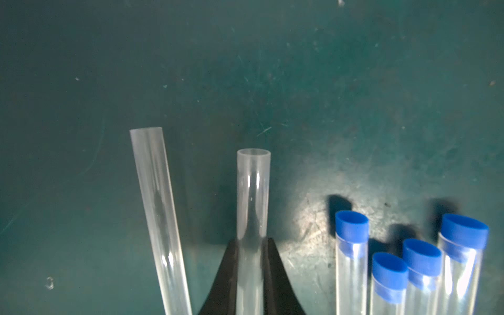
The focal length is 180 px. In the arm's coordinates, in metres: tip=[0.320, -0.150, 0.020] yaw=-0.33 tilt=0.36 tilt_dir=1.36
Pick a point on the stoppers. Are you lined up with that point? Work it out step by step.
Stoppers: pixel (351, 225)
Spot straight below the gripper: (250, 253)
Error right in the image ≈ 0.050 m
Error up in the image ≈ 0.017 m
Image right, in the arm's axes = (cos(yaw), sin(yaw)) = (cos(-0.33), sin(-0.33)) = (0.946, -0.324)
Image up, in the arm's axes = (-sin(yaw), cos(yaw)) = (0.324, 0.946)
Move = error right × image right + error up × image up = 0.050 × (0.946, -0.324) + 0.017 × (0.324, 0.946) = (0.053, 0.000) m
Target = tip + move = (0.320, -0.150) + (0.053, 0.000) = (0.373, -0.150) m
Distance to move = √(0.053² + 0.000²) = 0.053 m
Lined up (within 0.02 m)? 0.053 ≥ 0.02, so no
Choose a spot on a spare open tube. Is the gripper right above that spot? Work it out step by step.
Spare open tube: pixel (155, 205)
Spot straight below the gripper: (250, 253)
Error right in the image ≈ -0.053 m
Error up in the image ≈ 0.023 m
Image right, in the arm's axes = (cos(yaw), sin(yaw)) = (cos(-0.33), sin(-0.33)) = (0.946, -0.324)
Image up, in the arm's axes = (-sin(yaw), cos(yaw)) = (0.324, 0.946)
Move = error right × image right + error up × image up = -0.053 × (0.946, -0.324) + 0.023 × (0.324, 0.946) = (-0.043, 0.039) m
Target = tip + move = (0.320, -0.150) + (-0.043, 0.039) = (0.277, -0.111) m
Distance to move = √((-0.043)² + 0.039²) = 0.058 m
Lined up (within 0.02 m)? 0.058 ≥ 0.02, so no
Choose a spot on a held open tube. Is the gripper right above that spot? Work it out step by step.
Held open tube: pixel (252, 191)
Spot straight below the gripper: (250, 253)
Error right in the image ≈ 0.001 m
Error up in the image ≈ 0.033 m
Image right, in the arm's axes = (cos(yaw), sin(yaw)) = (cos(-0.33), sin(-0.33)) = (0.946, -0.324)
Image up, in the arm's axes = (-sin(yaw), cos(yaw)) = (0.324, 0.946)
Move = error right × image right + error up × image up = 0.001 × (0.946, -0.324) + 0.033 × (0.324, 0.946) = (0.012, 0.031) m
Target = tip + move = (0.320, -0.150) + (0.012, 0.031) = (0.332, -0.119) m
Distance to move = √(0.012² + 0.031²) = 0.033 m
Lined up (within 0.02 m)? 0.033 ≥ 0.02, so no
